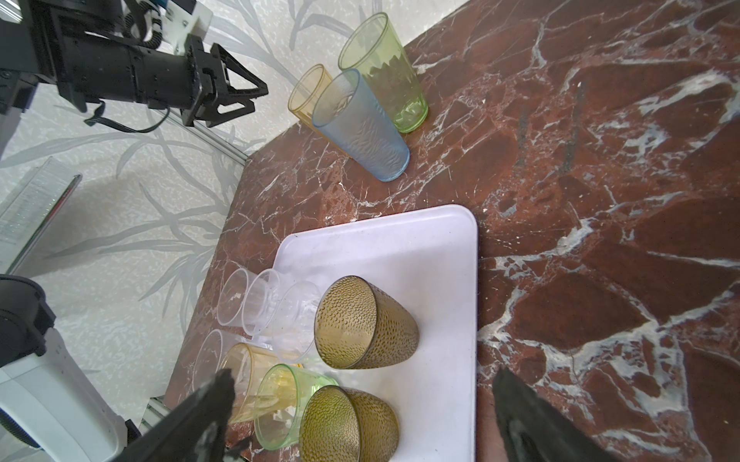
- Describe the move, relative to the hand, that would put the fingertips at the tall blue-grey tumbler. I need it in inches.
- Move the gripper 0.3in left, 2.4in up and 10.8in forward.
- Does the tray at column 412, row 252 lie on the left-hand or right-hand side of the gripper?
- For the tray, it's right.
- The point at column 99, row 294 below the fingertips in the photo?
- No.
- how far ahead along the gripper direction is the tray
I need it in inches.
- 8.9in or so.
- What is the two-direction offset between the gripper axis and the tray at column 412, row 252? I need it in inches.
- To line the gripper up with the tray at column 412, row 252 in its own frame, it should move 2.8in right and 3.3in down.
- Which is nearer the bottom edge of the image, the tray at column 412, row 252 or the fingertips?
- The fingertips are closer to the bottom edge than the tray at column 412, row 252.
